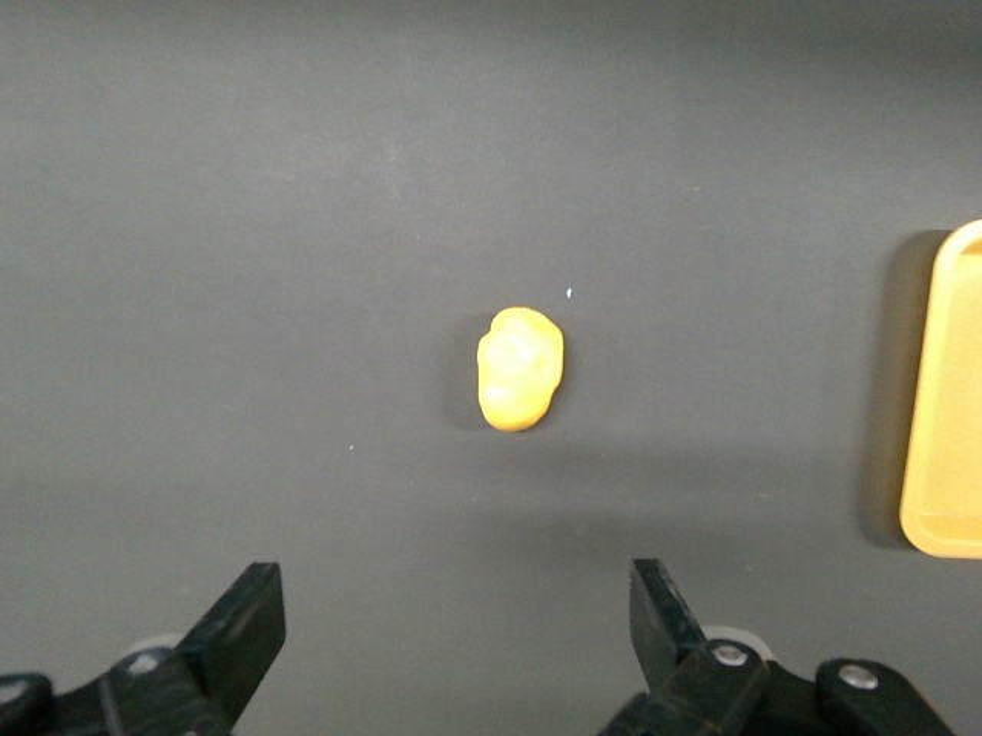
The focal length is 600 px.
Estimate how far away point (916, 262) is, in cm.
46.6
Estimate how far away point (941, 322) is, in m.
0.44
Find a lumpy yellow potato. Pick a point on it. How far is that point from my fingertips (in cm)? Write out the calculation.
Where the fingertips would meet: pixel (458, 599), depth ~ 16.4 cm
Lumpy yellow potato: pixel (519, 353), depth ~ 42.9 cm
Forward = object depth - fingertip depth = 42.9 - 16.4 = 26.5 cm
Right of the fingertips ~ 2.7 cm
Down from the fingertips ~ -7.7 cm
Straight-line distance = sqrt(forward**2 + right**2 + down**2) = sqrt(26.5**2 + 2.7**2 + (-7.7)**2) = 27.7 cm
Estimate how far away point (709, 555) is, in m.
0.50
